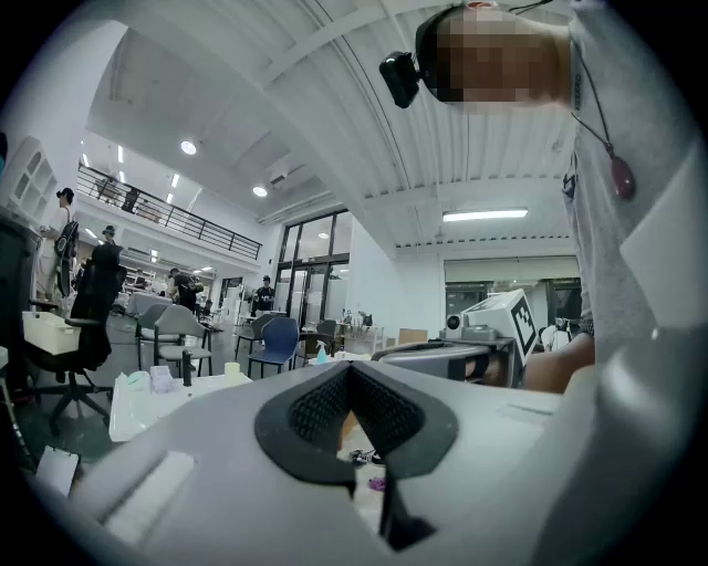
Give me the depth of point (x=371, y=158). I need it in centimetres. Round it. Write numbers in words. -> One hundred sixty centimetres.
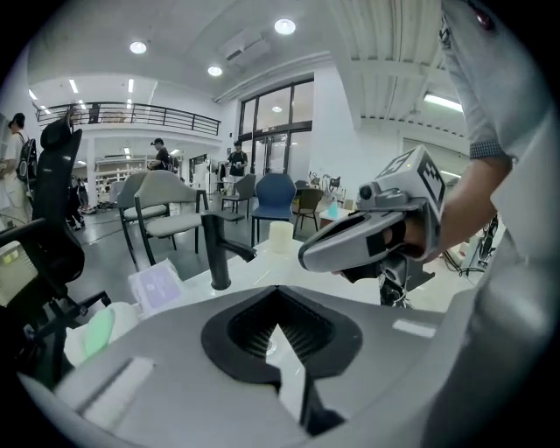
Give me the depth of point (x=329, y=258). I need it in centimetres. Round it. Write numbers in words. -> Eleven centimetres.
